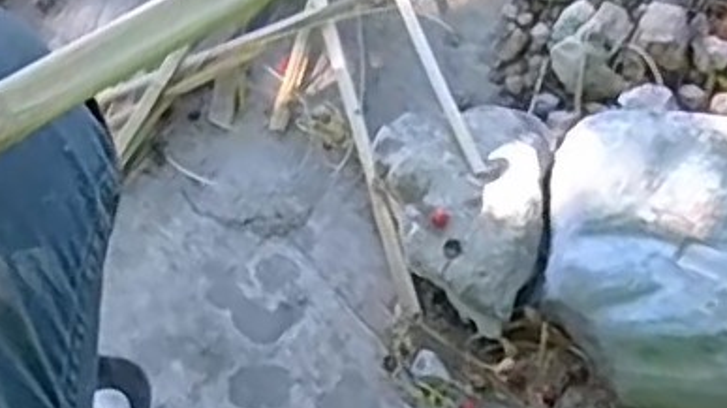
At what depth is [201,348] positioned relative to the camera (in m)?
0.826

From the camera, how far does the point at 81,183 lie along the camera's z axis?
1.563 ft

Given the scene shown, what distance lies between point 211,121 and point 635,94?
1.235 feet

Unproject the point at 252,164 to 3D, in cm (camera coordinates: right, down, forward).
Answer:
(-9.8, -3.5, 92.2)

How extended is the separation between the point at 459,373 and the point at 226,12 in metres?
0.472

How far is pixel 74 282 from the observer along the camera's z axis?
466 millimetres

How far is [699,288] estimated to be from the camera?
2.571 feet

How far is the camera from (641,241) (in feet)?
2.632

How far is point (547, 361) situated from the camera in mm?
834

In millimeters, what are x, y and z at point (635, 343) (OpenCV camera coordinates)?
(195, 99, 785)

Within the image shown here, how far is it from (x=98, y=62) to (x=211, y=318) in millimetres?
455

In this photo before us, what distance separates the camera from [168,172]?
2.979ft

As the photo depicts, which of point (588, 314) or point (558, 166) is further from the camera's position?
point (558, 166)

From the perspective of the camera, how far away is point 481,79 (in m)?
0.976

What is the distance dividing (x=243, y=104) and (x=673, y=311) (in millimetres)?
407

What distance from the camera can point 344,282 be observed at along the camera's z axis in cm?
87.4

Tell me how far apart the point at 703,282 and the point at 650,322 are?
4.9cm

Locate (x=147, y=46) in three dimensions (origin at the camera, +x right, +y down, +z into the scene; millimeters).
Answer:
(-87, -64, 417)

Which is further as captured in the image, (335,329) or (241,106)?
(241,106)

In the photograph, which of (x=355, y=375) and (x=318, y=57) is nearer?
(x=355, y=375)

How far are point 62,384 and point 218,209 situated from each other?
447 millimetres
